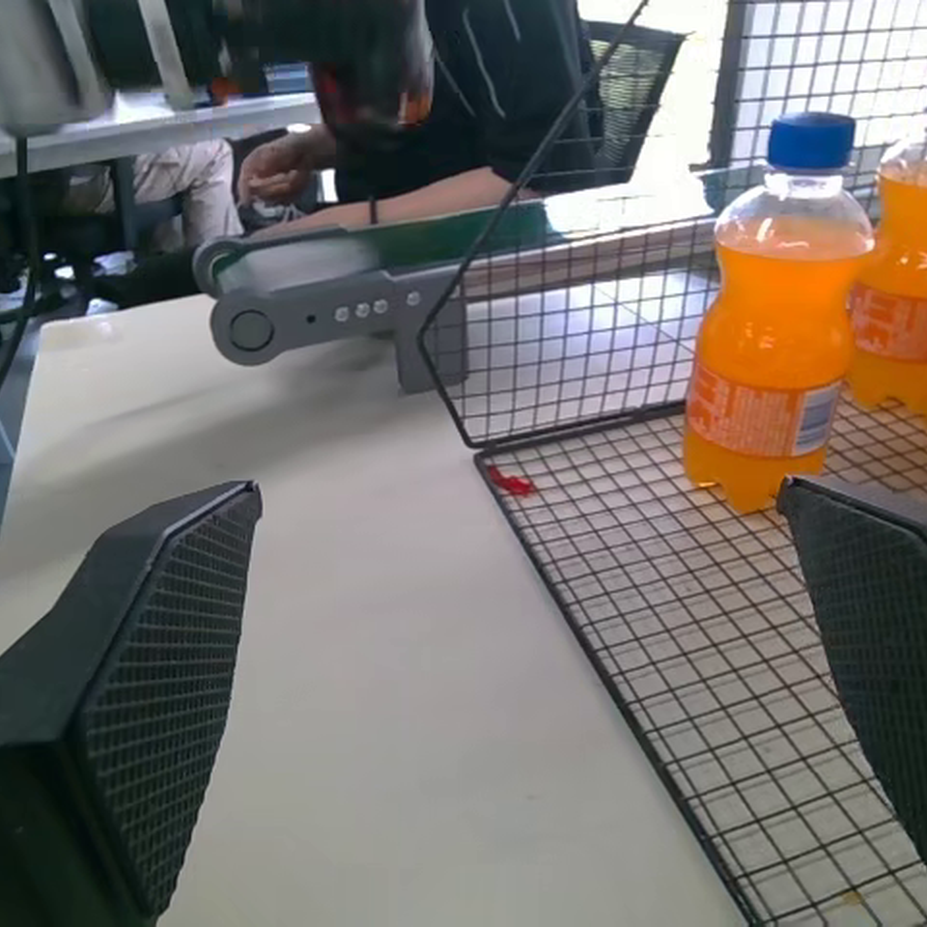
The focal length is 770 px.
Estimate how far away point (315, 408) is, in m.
0.453
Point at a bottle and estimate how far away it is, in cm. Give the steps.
Pixel: (775, 346)
Edges: (749, 508), (813, 112)
Apparent size = sqrt((813 - 749)^2 + (508 - 112)^2) = 401 px
True size ≈ 16.5 cm
Depth = focal length * true size / apparent size = 770 * 16.5 / 401 = 31.7 cm
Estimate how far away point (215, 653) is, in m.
0.082
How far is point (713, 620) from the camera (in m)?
0.299
